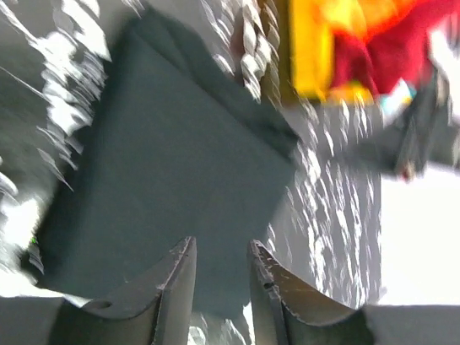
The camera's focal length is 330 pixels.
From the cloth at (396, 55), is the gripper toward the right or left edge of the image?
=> Left.
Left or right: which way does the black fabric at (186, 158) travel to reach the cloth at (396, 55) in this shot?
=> Right.
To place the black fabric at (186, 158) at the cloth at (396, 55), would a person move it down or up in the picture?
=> Up.
